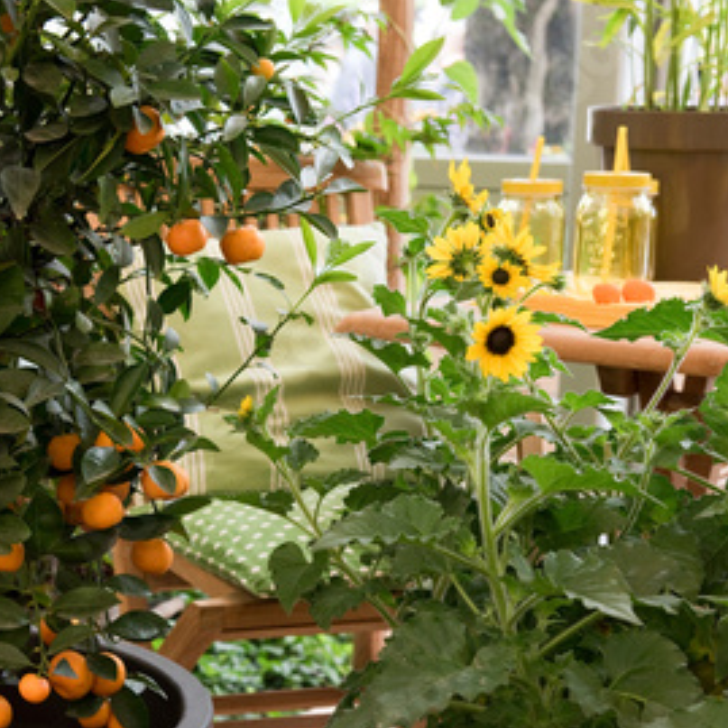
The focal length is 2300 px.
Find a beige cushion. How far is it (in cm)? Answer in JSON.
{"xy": [293, 358], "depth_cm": 325.6}
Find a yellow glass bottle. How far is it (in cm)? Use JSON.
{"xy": [612, 228], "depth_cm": 305.3}
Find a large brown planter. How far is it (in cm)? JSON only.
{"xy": [702, 182], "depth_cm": 309.9}
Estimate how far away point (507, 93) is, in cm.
480.9
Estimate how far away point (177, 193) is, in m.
2.10
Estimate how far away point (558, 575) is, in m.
1.97
